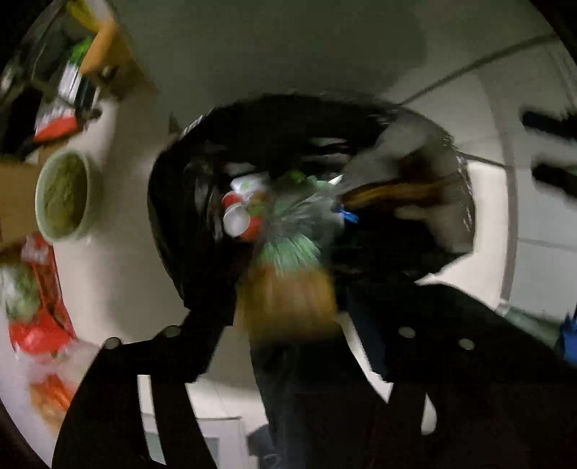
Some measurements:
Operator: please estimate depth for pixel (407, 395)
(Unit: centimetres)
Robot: 4.6 centimetres
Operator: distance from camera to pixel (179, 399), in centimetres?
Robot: 4.7 centimetres
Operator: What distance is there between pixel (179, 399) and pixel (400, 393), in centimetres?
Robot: 6.6 centimetres
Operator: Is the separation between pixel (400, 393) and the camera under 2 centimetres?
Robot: no
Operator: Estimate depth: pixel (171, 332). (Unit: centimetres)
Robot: 7.4 centimetres
